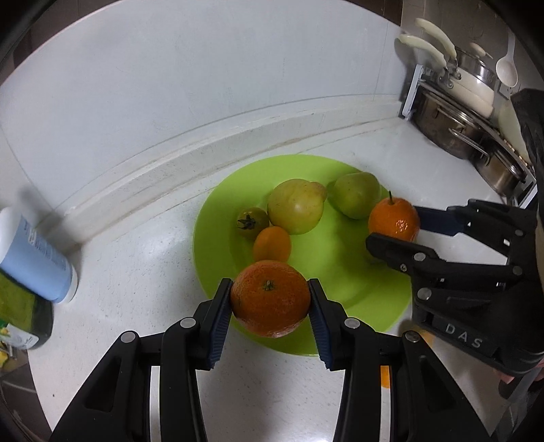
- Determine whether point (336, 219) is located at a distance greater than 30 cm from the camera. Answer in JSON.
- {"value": false}
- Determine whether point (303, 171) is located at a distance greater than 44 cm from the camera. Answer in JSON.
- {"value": false}
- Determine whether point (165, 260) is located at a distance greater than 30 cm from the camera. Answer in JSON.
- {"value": false}
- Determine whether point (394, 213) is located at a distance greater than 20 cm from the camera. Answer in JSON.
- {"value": false}
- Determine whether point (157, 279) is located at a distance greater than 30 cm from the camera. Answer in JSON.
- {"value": false}
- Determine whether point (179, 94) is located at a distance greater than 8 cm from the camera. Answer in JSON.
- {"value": true}
